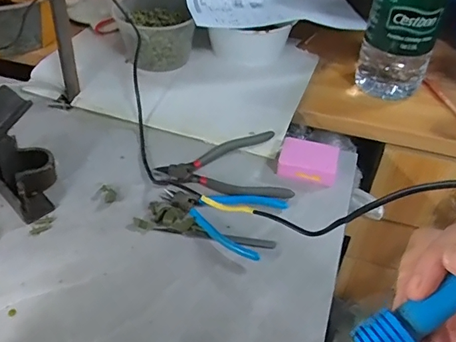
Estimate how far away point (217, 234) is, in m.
0.52
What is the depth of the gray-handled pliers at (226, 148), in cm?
60.2
